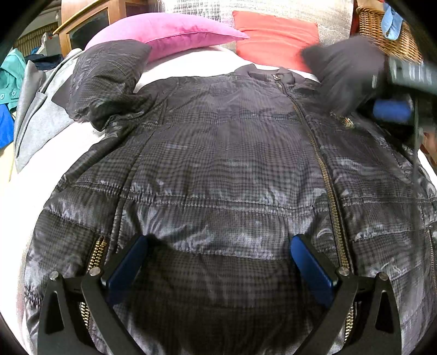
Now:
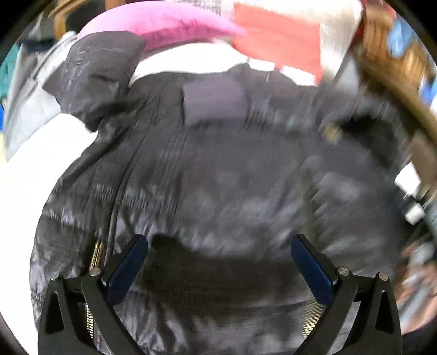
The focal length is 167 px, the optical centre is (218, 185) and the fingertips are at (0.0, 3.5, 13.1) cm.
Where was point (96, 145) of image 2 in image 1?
[102, 142]
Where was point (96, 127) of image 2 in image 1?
[102, 125]
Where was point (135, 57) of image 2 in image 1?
[140, 62]
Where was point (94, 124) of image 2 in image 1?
[100, 123]
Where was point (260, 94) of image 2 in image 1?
[271, 87]
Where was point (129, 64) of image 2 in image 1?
[135, 68]
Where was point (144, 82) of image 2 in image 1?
[151, 87]
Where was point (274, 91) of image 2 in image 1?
[284, 84]
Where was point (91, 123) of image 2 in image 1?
[97, 121]
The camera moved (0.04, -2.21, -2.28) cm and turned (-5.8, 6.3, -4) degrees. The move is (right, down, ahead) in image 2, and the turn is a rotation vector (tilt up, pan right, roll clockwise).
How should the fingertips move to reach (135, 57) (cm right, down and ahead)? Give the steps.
Match in image 1: (140, 62)
Lens distortion: too large to triangulate
Estimated depth ≈ 15.6 cm
Right of the camera ≈ -11.4 cm
Down from the camera ≈ -17.6 cm
Offset = (right, down, depth) − fingertips = (-11.4, -17.6, 15.6) − (0.0, 3.5, 13.1) = (-11.4, -21.1, 2.5) cm
Is that point where the fingertips would close? no
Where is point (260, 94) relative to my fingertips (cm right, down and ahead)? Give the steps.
Match in image 1: (271, 87)
Lens distortion: too large to triangulate
Estimated depth ≈ 24.8 cm
Right of the camera ≈ 7.2 cm
Down from the camera ≈ -15.6 cm
Offset = (right, down, depth) − fingertips = (7.2, -15.6, 24.8) − (0.0, 3.5, 13.1) = (7.2, -19.1, 11.7) cm
Is that point where the fingertips would close? no
